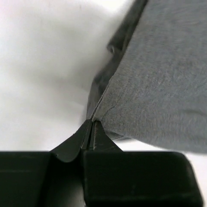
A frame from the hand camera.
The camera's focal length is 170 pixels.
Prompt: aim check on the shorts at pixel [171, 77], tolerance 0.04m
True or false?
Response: false

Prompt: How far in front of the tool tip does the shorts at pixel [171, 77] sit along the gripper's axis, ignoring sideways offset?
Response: Still 7.6cm.

